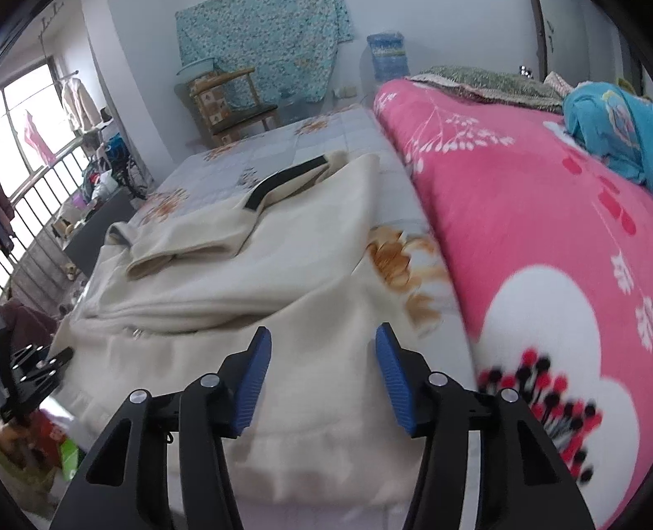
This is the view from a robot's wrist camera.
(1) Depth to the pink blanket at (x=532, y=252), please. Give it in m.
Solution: Estimated at 0.143 meters.
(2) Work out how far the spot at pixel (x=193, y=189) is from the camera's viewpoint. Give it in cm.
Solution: Maybe 46.5 centimeters.
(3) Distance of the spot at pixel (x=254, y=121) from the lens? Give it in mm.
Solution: Looks like 1259 millimeters.
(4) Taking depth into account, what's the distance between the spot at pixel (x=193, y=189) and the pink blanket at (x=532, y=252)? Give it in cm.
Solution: Around 55.5 centimeters, point to point.
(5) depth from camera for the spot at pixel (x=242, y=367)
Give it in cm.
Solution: The spot at pixel (x=242, y=367) sits about 8.5 centimeters away.
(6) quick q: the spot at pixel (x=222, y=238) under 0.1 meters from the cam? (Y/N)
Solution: N.
